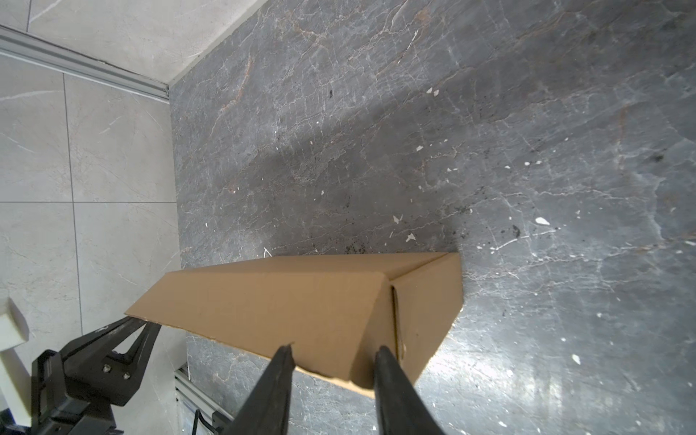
**How far does the hand have to reach forward to get level with the cardboard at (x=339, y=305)?
A) 0.02 m
B) 0.04 m
C) 0.08 m
D) 0.16 m**
A) 0.02 m

